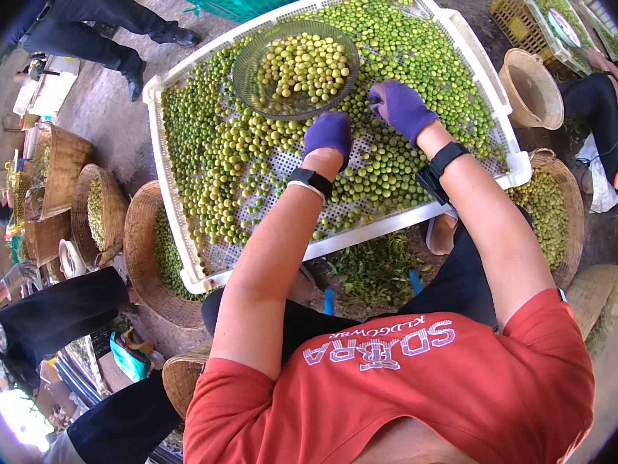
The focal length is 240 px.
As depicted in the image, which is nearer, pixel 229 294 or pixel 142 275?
pixel 229 294

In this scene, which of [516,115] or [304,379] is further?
[516,115]

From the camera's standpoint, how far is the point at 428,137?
0.288m

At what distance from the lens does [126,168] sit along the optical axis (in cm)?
92.7

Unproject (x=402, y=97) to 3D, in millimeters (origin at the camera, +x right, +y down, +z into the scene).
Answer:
(142, -204, 298)

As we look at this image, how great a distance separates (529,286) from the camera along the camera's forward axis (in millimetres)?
164

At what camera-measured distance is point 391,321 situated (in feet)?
0.918

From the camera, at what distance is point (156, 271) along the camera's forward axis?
882 millimetres

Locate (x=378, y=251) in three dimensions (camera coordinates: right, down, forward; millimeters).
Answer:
(222, 62, 732)

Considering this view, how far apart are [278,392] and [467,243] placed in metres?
0.336

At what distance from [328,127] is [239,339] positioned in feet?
1.066

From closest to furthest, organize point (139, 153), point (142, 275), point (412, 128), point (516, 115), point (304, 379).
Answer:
1. point (304, 379)
2. point (412, 128)
3. point (516, 115)
4. point (142, 275)
5. point (139, 153)

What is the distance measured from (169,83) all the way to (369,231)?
657mm

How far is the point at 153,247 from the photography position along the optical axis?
896mm

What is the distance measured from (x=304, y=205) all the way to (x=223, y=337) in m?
0.201

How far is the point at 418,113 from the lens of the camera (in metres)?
0.295

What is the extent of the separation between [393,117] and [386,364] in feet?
1.108

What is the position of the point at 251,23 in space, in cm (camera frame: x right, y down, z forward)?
(-14.4, -50.0, 39.2)

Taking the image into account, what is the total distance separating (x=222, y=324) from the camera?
0.806 ft

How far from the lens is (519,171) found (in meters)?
0.326

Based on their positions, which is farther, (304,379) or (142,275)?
(142,275)

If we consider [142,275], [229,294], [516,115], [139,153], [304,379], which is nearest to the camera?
[304,379]

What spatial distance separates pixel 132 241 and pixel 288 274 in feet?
2.756
